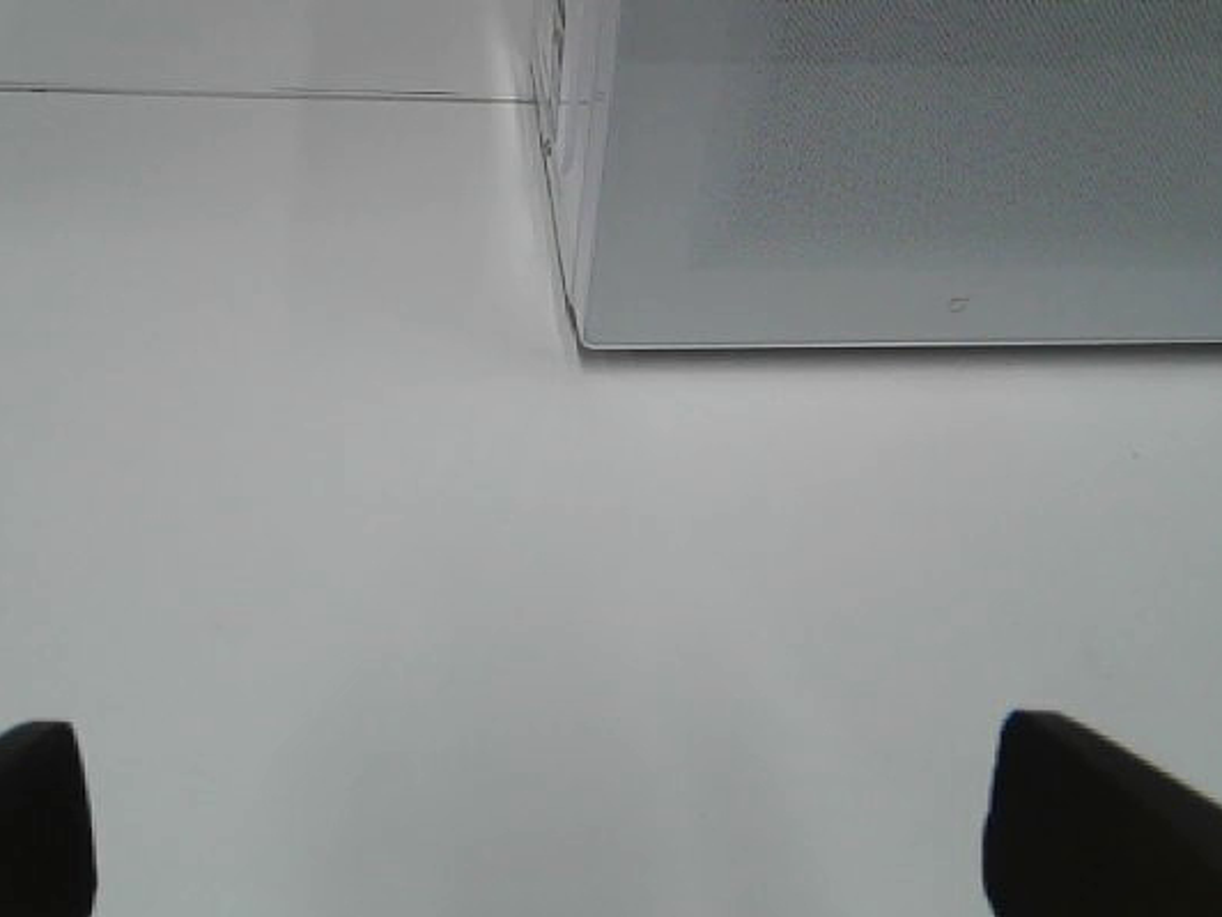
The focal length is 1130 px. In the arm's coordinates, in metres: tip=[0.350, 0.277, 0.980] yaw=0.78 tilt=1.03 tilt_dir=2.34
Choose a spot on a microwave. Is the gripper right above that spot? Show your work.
Microwave: pixel (915, 173)
Going straight down, the gripper lands: below the picture
Error right in the picture ≈ 0.164 m
Error up in the picture ≈ 0.354 m
Picture right, in the arm's axes = (cos(yaw), sin(yaw)) = (cos(0.78), sin(0.78)) = (0.711, 0.703)
Picture up, in the arm's axes = (-sin(yaw), cos(yaw)) = (-0.703, 0.711)
Move = error right × picture right + error up × picture up = 0.164 × (0.711, 0.703) + 0.354 × (-0.703, 0.711) = (-0.132, 0.367) m
Target = tip + move = (0.350, 0.277) + (-0.132, 0.367) = (0.218, 0.644) m
Distance to move = √((-0.132)² + 0.367²) = 0.390 m
Lined up (within 0.02 m)? 0.390 ≥ 0.02, so no
